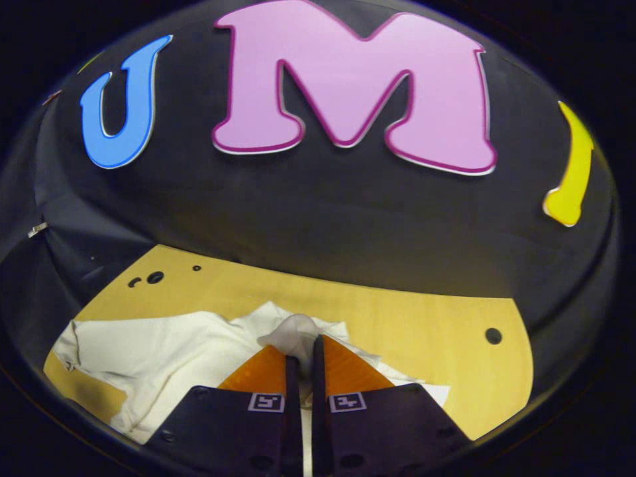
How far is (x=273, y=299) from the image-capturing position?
1.490ft

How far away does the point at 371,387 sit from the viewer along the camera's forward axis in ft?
0.23

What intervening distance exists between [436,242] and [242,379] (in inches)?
14.67

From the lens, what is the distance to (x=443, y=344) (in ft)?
1.12

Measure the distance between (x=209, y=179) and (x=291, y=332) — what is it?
0.32 meters

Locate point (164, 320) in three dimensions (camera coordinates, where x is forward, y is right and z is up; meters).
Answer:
(0.343, -0.332, -0.206)

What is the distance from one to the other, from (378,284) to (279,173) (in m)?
0.35

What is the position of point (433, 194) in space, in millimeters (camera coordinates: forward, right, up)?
(280, 175, 75)

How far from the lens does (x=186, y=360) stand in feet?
0.88

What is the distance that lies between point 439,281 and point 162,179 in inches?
25.53

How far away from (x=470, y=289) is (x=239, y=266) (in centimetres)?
61.0

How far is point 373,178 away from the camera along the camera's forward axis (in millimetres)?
282

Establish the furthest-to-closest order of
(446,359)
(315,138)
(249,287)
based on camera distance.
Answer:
(249,287)
(446,359)
(315,138)

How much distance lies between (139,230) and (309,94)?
2.229 ft

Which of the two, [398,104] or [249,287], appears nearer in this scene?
[398,104]

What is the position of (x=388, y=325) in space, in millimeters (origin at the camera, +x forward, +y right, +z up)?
(398, 153, -206)

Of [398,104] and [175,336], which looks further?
[175,336]

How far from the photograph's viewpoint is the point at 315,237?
15.27 inches

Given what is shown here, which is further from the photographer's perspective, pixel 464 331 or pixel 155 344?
pixel 464 331

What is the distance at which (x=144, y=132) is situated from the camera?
0.24 meters

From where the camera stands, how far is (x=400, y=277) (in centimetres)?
43.1

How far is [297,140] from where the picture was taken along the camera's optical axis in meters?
0.25

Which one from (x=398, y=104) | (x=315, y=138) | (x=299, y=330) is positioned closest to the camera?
(x=299, y=330)
